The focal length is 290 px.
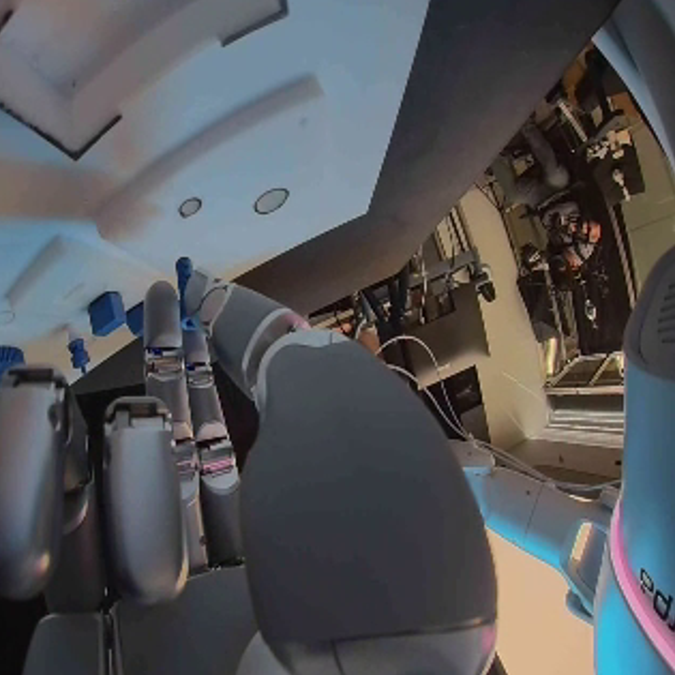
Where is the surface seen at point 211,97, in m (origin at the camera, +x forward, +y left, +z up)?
(0.088, 0.041, 0.073)

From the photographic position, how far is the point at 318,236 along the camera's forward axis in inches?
11.03

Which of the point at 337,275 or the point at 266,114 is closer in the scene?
the point at 266,114

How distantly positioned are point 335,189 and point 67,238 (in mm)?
170

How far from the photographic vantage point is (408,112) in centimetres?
16.0

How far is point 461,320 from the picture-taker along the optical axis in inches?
59.88

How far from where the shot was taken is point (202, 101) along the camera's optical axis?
87mm

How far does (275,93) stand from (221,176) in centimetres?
4.0

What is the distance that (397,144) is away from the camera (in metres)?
0.189

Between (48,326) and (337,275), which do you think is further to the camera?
(337,275)

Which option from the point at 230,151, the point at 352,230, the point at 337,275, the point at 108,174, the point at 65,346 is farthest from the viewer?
the point at 337,275

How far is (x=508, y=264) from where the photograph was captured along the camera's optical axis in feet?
9.561

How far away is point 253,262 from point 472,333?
1493 mm

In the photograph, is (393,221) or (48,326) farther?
(393,221)

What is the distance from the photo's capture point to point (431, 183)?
0.280m

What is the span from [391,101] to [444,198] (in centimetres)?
22.1

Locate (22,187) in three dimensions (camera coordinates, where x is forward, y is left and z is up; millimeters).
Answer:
(57, 105, 51)

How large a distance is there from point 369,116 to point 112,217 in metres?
0.136

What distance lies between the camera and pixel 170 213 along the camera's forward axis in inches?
4.79

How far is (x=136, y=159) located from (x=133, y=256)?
2.30 inches

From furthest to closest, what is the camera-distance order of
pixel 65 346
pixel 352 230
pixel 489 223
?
pixel 489 223 > pixel 352 230 > pixel 65 346

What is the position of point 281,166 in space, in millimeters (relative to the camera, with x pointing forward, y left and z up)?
(140, 25, 71)

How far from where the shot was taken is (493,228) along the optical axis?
2946 mm
